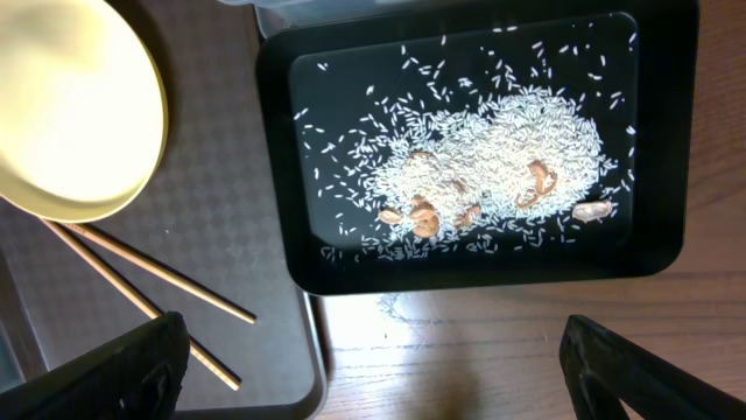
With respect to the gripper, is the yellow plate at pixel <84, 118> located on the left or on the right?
left
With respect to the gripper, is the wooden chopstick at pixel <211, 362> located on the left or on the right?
left
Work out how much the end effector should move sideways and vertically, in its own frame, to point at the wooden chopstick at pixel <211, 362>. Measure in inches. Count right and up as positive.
[-5.8, -8.1]
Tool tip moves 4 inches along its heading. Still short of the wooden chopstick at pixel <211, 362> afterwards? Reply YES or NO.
YES
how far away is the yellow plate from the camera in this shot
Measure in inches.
12.2
